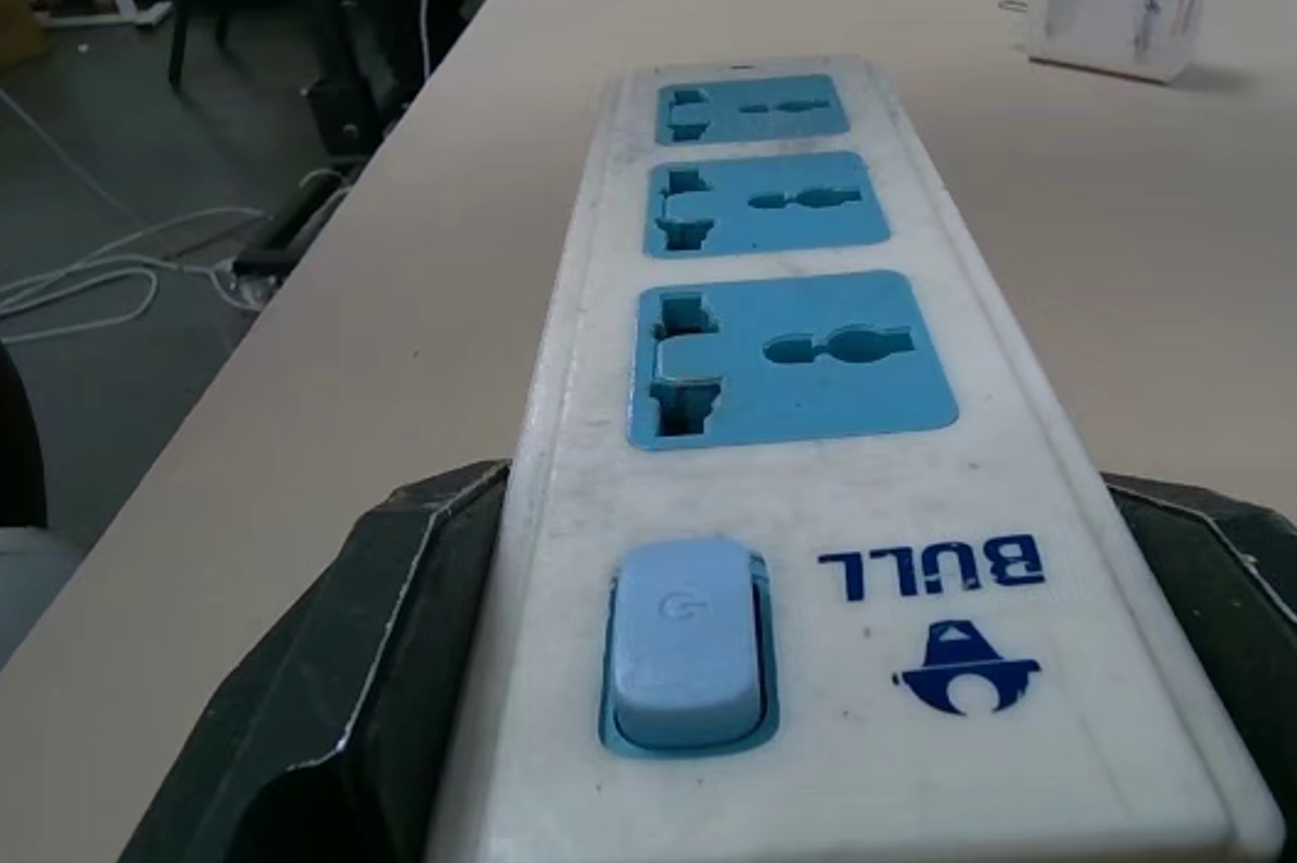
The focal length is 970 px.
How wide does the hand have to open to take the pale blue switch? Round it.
1 centimetre
